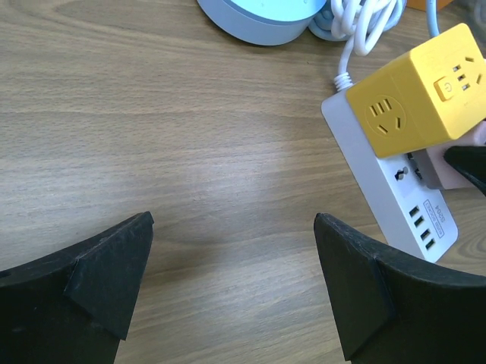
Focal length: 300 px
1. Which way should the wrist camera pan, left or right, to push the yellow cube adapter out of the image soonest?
left
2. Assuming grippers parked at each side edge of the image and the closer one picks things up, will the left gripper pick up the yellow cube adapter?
no
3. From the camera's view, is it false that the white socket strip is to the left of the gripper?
yes
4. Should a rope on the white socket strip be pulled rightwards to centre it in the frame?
no
